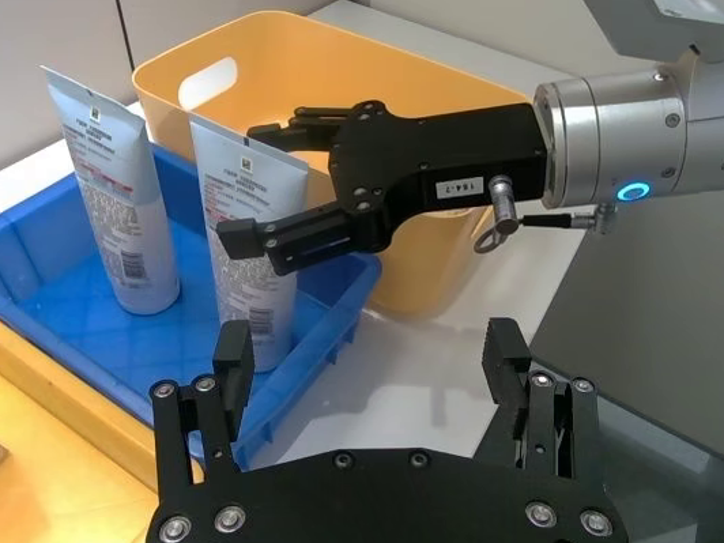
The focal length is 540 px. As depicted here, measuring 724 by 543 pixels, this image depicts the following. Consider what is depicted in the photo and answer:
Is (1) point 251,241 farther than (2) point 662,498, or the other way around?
(2) point 662,498

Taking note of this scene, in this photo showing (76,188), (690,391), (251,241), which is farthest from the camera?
(690,391)

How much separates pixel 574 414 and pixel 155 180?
11.04 inches

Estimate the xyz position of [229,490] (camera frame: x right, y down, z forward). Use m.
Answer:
(-0.029, 0.048, 0.114)

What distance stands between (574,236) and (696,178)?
1.082ft

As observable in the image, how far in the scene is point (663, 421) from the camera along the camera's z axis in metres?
1.26

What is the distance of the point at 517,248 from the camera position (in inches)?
20.80

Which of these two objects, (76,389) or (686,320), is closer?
(76,389)

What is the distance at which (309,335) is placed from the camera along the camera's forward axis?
0.34 metres

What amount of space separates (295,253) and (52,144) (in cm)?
42.9

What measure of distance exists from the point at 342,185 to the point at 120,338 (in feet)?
0.86

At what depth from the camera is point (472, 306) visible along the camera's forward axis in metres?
0.47

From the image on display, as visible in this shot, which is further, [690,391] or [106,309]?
[690,391]

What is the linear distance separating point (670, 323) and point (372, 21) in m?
0.82

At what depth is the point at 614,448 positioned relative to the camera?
4.370ft

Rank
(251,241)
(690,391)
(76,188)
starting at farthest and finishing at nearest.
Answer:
(690,391) → (76,188) → (251,241)

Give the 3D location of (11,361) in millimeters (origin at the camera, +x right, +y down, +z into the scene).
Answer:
(-214, 55, 318)

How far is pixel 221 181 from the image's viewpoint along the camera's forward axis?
292 mm

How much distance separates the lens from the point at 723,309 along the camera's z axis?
1002 mm

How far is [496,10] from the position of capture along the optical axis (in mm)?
850

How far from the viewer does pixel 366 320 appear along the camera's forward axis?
44.6 cm

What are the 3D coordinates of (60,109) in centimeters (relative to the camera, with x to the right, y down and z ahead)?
(-16.3, -8.8, 28.5)

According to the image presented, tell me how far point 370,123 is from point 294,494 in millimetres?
189
